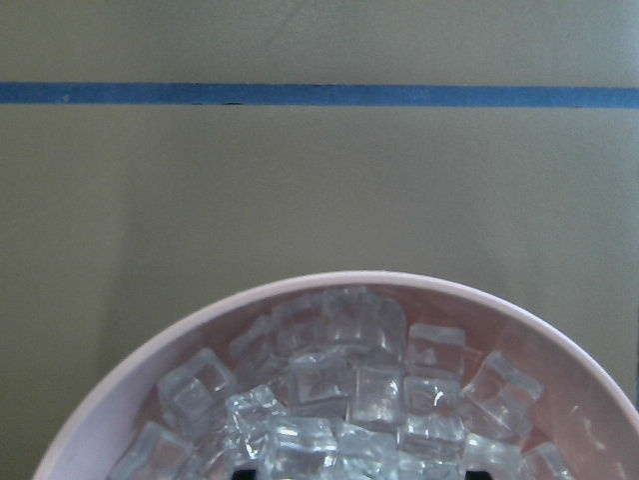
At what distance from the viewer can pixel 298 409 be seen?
0.177m

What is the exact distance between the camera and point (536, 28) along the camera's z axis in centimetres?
23.1

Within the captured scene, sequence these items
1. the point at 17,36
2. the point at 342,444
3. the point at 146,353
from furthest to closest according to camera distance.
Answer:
1. the point at 17,36
2. the point at 342,444
3. the point at 146,353

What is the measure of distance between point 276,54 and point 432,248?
0.122 meters

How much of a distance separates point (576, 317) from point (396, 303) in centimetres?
12.5

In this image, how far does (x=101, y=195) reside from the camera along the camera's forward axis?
22.1 centimetres

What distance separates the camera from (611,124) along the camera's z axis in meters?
0.235

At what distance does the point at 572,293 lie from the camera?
238 mm

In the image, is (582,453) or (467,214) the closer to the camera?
(582,453)

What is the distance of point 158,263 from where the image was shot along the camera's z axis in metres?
0.224

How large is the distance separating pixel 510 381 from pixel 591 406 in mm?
32

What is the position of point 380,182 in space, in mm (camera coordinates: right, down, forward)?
(30, -28, 229)

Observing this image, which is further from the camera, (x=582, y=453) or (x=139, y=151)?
(x=139, y=151)

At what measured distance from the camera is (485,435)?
0.576ft

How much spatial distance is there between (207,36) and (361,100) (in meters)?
0.080

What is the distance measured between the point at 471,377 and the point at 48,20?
0.808 ft

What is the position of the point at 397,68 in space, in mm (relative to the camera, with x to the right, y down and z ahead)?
(38, -83, 227)

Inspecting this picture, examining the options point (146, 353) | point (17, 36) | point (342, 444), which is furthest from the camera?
point (17, 36)

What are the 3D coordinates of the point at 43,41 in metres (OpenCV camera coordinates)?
(-0.130, -0.093, 0.216)

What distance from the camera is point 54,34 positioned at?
0.709 feet

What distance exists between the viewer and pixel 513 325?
14.2 cm

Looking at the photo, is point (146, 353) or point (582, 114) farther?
point (582, 114)

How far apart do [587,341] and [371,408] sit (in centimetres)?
13.6
